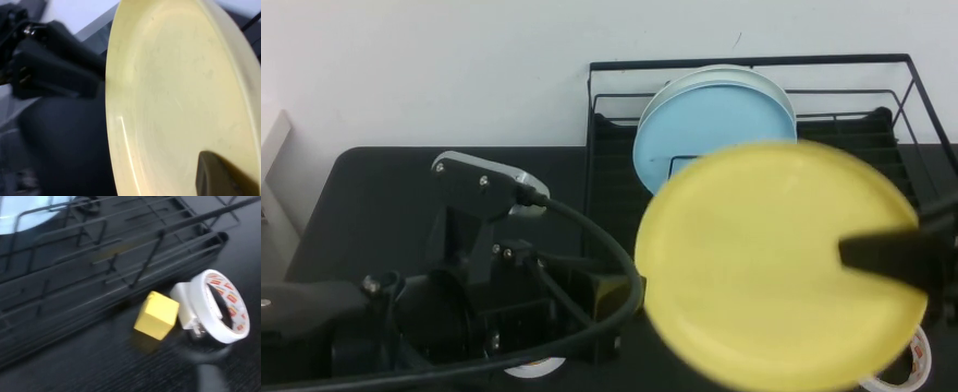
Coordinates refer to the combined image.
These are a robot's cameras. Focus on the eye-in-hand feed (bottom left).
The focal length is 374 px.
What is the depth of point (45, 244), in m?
0.46
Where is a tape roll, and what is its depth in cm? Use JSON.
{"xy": [218, 307], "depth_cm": 51.0}
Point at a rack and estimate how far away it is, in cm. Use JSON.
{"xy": [123, 238], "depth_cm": 53.7}
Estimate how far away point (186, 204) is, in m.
0.64
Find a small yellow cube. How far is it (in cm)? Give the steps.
Position in the image: (155, 314)
Opposite edges: (147, 336), (167, 296)
Size in the image = √((167 − 147)² + (336 − 296)²) = 45 px
Actual size ≈ 5.3 cm
Depth = focal length × actual size ÷ size in the image = 374 × 5.3 ÷ 45 = 44.0 cm
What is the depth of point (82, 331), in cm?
42.0
